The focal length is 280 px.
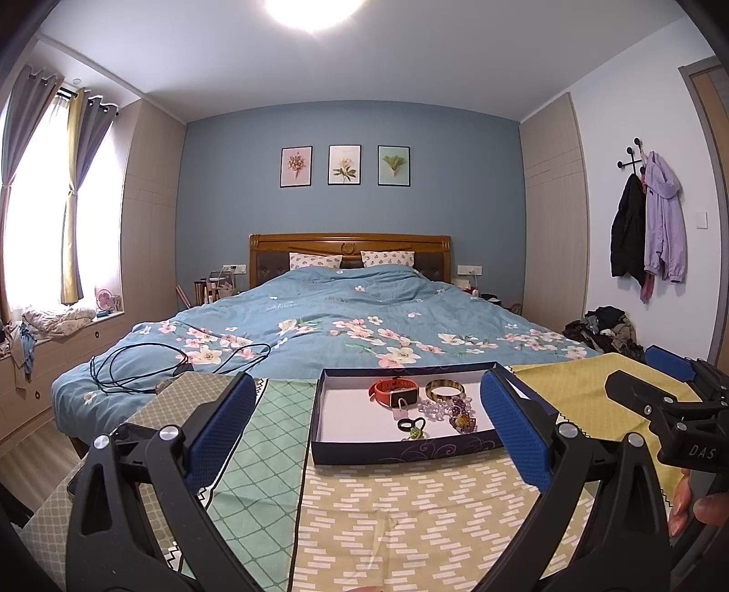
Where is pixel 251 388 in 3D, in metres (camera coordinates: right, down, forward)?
(-0.046, 0.038, 0.100)

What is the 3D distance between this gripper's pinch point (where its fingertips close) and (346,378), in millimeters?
313

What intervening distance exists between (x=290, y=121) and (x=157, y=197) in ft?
4.91

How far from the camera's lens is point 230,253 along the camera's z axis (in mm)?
2458

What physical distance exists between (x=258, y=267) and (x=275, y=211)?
542mm

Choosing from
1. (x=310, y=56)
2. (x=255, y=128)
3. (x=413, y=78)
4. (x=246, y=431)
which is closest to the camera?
(x=246, y=431)

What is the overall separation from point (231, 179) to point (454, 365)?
2.72 m

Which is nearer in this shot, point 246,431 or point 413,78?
point 246,431

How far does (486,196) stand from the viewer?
96.61 inches

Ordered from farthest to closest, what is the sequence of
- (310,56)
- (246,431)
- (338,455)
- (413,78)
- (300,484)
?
(413,78) → (310,56) → (246,431) → (338,455) → (300,484)

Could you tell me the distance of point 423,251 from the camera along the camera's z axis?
7.871 feet

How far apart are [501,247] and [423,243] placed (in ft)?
2.74

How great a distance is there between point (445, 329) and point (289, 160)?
2.15 m

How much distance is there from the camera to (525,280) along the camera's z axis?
2.57 m

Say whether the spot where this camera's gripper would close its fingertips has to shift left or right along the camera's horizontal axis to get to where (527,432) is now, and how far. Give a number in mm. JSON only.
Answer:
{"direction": "right", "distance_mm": 50}

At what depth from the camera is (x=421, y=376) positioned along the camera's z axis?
1.434 ft

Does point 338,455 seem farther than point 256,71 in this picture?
No

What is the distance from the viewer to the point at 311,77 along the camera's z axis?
182.9 cm

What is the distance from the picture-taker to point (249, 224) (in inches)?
95.57

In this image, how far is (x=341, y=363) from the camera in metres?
0.65

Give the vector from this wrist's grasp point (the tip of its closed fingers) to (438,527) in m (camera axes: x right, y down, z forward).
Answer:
(0.059, 0.158, 0.035)

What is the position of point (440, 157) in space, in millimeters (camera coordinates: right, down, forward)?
(698, -1299, 2393)

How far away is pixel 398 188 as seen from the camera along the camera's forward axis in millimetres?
2427

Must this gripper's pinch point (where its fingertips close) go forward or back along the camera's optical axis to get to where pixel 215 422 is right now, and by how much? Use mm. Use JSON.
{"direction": "back", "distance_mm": 59}

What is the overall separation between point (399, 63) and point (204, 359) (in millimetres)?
2323

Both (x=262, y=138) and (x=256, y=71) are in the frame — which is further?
(x=262, y=138)

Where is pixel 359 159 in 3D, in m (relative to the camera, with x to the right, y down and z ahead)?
(-0.072, -1.236, 2.377)
